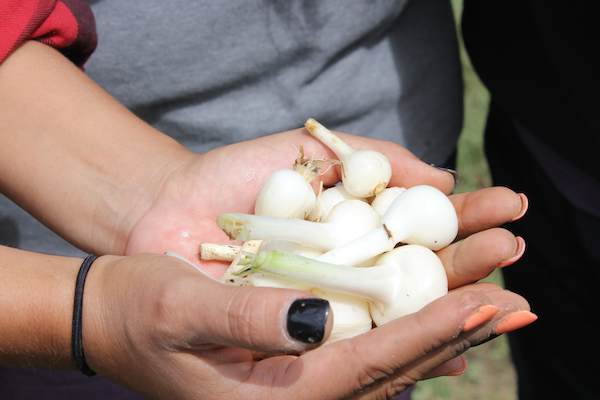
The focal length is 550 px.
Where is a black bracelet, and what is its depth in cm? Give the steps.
Position in the image: (79, 318)
Opposite edges: (79, 369), (87, 256)
Size in pixels = √((87 − 79)² + (369 − 256)²) = 113 px
Real size ≈ 5.0 cm
Distance = focal length × real size ÷ size in pixels = 550 × 5.0 ÷ 113 = 24.3 cm
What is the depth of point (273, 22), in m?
0.326
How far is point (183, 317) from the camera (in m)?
0.212
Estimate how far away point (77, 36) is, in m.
0.299
